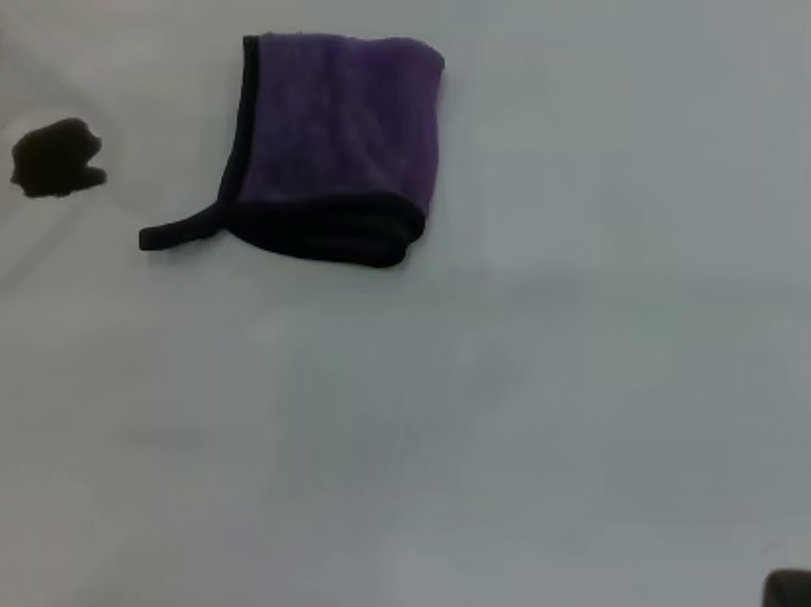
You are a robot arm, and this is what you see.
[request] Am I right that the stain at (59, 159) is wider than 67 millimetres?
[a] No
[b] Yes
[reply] a
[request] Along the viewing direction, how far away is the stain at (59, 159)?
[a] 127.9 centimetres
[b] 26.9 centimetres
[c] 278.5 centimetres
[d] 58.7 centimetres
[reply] d
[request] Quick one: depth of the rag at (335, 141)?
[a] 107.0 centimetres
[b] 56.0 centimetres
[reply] b
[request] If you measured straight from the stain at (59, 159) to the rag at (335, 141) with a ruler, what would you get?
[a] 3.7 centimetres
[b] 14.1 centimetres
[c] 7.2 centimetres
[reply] b
